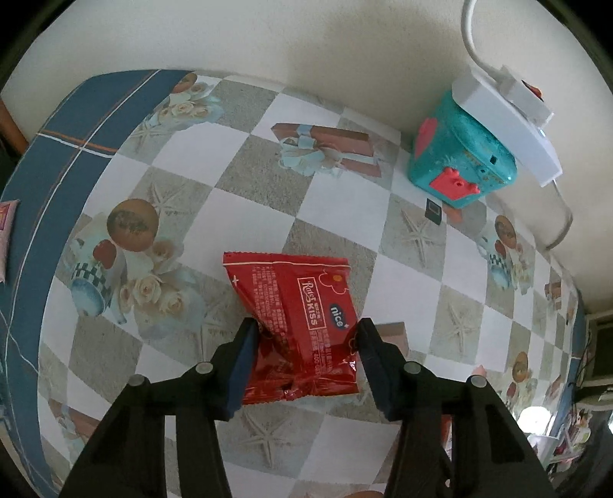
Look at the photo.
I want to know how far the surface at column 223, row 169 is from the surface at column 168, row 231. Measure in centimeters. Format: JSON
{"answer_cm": 6}
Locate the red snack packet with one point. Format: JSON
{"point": [295, 326]}
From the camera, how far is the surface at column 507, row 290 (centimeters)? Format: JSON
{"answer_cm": 19}
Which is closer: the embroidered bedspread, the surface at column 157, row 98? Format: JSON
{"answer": null}
